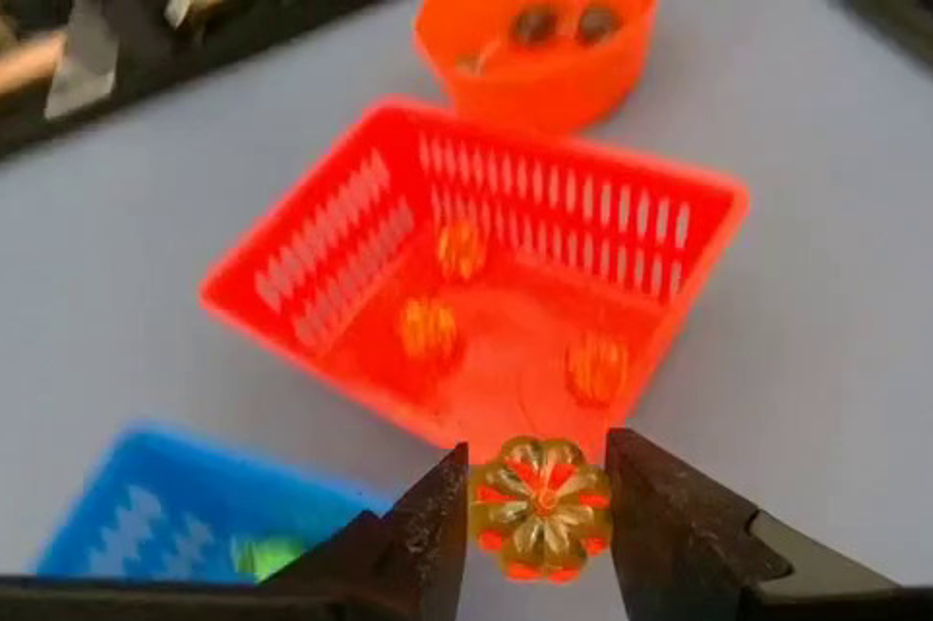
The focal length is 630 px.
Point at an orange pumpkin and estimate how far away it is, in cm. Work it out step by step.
Position in the image: (542, 507)
Edge pixels: (539, 438), (539, 579)
Size in pixels = 579 - 438 = 141 px
True size ≈ 2.1 cm
Depth = focal length × true size / size in pixels = 630 × 2.1 / 141 = 9.4 cm
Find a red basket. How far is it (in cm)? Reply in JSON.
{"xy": [475, 262], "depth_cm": 26.5}
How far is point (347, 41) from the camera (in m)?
0.398
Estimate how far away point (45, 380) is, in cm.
29.9
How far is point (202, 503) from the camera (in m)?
0.212
